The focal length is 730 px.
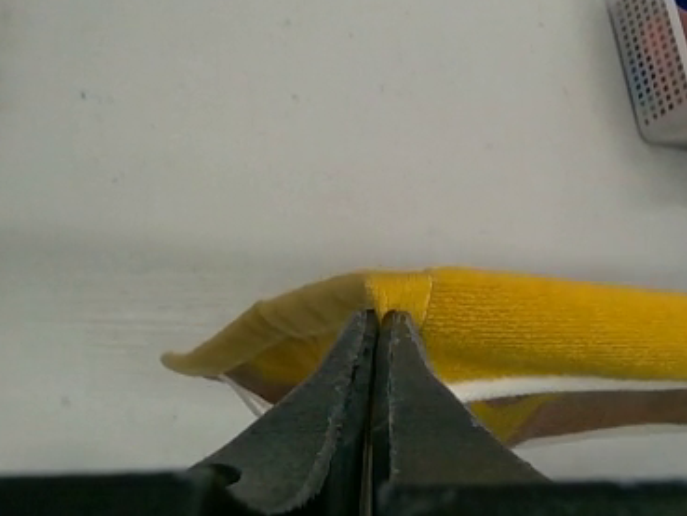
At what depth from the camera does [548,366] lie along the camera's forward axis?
191mm

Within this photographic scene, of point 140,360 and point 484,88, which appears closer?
point 140,360

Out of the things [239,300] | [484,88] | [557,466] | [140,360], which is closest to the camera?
[140,360]

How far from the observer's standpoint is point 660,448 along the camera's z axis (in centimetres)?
68.0

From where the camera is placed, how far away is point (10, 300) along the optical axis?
1.496 ft

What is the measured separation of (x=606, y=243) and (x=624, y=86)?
0.203 meters

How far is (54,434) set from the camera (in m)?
0.452

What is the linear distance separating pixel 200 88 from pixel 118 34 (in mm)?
67

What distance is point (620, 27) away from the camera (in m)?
0.785

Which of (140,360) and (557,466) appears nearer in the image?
(140,360)

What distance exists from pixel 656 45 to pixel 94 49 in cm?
55.5

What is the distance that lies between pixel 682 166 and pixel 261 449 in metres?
0.837

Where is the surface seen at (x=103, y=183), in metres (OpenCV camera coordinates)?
(-0.158, -0.050, 0.497)

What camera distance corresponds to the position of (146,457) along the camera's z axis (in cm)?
47.2

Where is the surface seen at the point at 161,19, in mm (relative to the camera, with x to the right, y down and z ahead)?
(-135, -177, 542)

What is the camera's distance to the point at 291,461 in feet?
0.259

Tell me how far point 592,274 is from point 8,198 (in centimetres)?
50.5

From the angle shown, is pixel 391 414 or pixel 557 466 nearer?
pixel 391 414

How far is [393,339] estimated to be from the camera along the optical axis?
12.4 centimetres

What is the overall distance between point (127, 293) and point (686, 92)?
55.8 cm

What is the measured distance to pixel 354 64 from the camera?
0.616 m

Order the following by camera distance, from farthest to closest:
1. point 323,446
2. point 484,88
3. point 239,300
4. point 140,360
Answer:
point 484,88
point 239,300
point 140,360
point 323,446

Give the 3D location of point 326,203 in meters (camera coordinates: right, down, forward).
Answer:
(-0.012, -0.043, 0.571)
